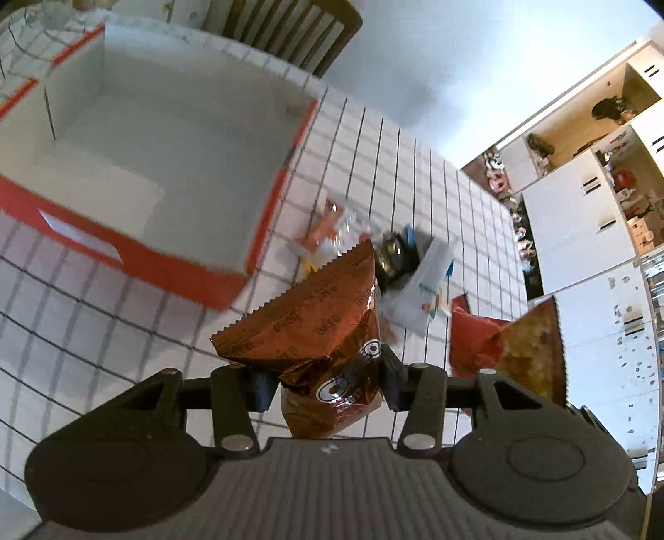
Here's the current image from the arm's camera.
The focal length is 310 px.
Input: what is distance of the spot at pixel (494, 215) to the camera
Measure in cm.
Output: 59.0 cm
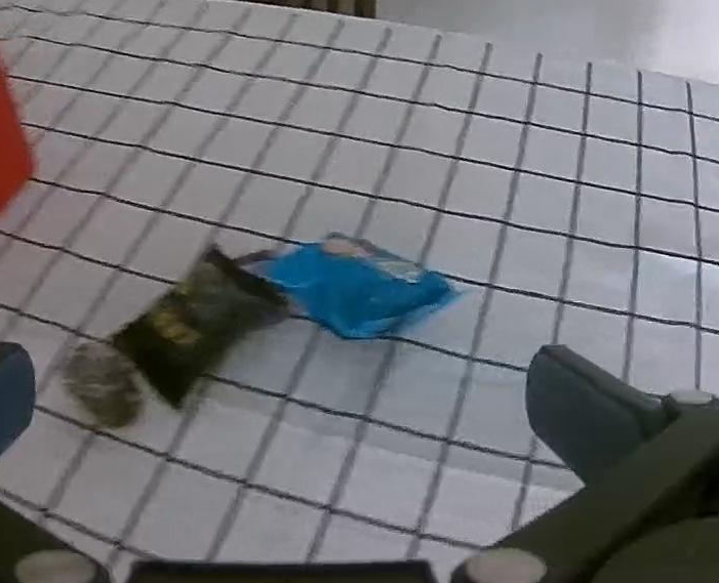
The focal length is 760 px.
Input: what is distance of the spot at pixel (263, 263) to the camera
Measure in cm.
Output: 36.9 cm
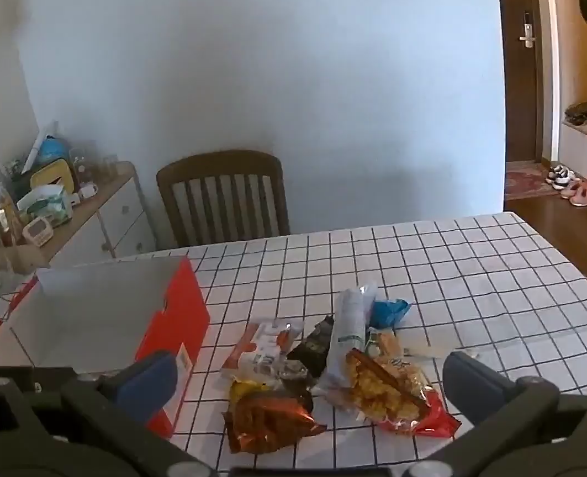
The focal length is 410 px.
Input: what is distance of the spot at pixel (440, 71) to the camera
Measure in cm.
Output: 116.0 cm
